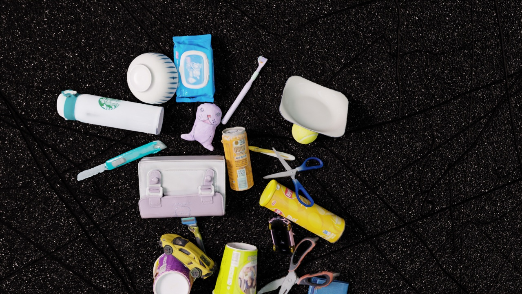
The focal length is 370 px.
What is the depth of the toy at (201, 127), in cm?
89.6
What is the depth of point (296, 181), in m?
0.91
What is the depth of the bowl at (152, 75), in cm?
83.5
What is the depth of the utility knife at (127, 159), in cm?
89.6
